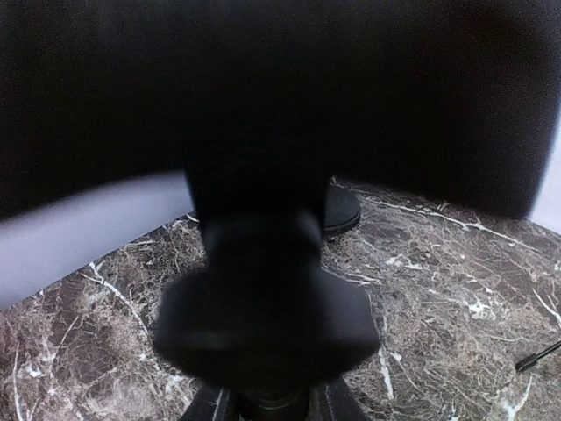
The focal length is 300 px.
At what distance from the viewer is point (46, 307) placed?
0.286 meters

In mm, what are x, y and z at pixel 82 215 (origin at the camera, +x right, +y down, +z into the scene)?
(-271, 6, 372)

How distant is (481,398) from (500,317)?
0.325ft

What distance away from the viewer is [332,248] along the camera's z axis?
1.174 ft

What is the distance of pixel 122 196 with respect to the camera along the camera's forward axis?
40.9cm

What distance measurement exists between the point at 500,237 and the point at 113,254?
542 mm

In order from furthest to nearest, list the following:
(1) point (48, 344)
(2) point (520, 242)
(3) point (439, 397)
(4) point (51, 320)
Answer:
(2) point (520, 242) > (4) point (51, 320) > (1) point (48, 344) > (3) point (439, 397)

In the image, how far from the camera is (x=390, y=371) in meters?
0.216

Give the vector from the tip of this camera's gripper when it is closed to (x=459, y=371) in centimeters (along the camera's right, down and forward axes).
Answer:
(16.3, 8.8, 10.8)

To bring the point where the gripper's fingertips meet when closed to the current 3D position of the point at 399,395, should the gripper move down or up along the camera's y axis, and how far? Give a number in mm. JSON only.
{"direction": "down", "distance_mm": 95}

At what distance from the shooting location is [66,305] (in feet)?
0.954

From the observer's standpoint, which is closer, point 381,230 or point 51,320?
point 51,320

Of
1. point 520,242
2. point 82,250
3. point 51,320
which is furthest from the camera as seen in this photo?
point 82,250

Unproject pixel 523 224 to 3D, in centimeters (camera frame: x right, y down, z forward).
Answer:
(39.0, 2.1, 35.3)

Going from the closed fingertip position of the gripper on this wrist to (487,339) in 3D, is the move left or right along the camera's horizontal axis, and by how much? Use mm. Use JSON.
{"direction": "right", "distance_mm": 207}

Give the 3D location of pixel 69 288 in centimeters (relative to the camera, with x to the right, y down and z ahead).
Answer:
(-25.8, 9.9, 31.5)

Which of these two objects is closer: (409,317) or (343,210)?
(409,317)

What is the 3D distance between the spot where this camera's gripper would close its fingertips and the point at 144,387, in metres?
0.192

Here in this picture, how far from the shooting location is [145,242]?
39.3 centimetres

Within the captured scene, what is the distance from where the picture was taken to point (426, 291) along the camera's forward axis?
28.4 centimetres

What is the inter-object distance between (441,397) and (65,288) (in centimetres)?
42.8

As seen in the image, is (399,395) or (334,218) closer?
(399,395)

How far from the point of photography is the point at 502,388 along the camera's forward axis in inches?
6.88

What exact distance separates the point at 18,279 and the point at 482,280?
614 millimetres

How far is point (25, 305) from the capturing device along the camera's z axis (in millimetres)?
286

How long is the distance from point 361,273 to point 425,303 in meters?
0.079

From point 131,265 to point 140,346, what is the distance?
0.425 feet
